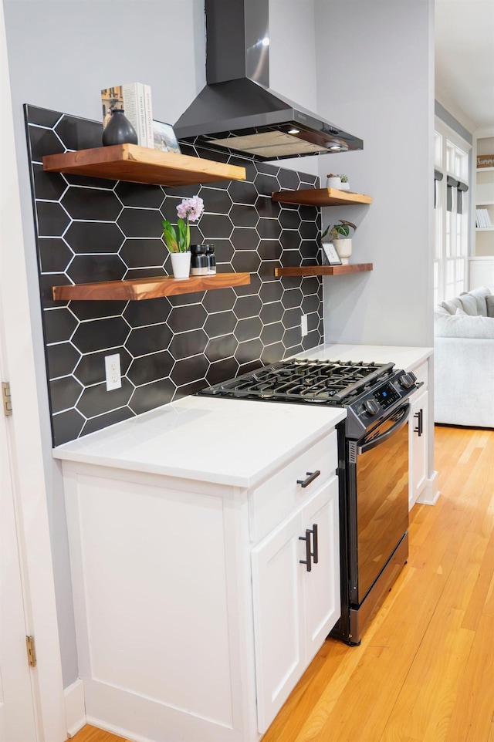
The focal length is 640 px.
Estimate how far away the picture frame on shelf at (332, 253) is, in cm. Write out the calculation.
Opposite edges: (325, 242), (335, 265)
True size: about 13.3 cm
Apparent size = sqrt((335 - 325)^2 + (265 - 242)^2) = 25 px
Depth = focal length * true size / apparent size = 640 * 13.3 / 25 = 340.5 cm
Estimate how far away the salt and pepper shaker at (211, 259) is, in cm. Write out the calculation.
Opposite edges: (210, 244), (212, 274)
True size: about 10.2 cm
Apparent size = sqrt((212 - 210)^2 + (274 - 244)^2) = 30 px
Depth = focal length * true size / apparent size = 640 * 10.2 / 30 = 217.6 cm
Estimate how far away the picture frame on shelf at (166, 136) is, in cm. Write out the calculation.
Opposite edges: (166, 123), (166, 152)
True size: about 9.7 cm
Apparent size = 152 - 123 = 29 px
Depth = focal length * true size / apparent size = 640 * 9.7 / 29 = 214.1 cm
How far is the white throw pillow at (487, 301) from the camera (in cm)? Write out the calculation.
Opposite edges: (487, 288), (487, 317)
True size: about 29.8 cm
Apparent size = 317 - 288 = 29 px
Depth = focal length * true size / apparent size = 640 * 29.8 / 29 = 657.7 cm
